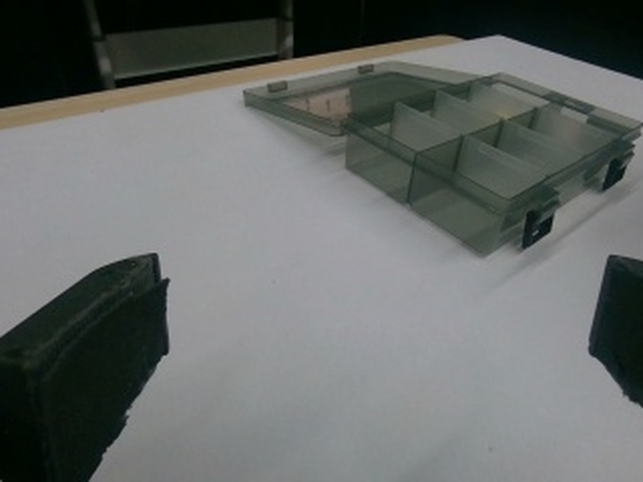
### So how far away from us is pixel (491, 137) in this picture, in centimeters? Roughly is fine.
31 cm

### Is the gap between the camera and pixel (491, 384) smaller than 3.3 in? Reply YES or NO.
NO

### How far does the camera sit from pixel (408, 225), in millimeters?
278 mm

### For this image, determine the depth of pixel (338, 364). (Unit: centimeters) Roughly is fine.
20 cm

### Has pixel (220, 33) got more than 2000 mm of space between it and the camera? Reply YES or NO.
NO

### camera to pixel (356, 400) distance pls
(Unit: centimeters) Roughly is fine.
18 cm

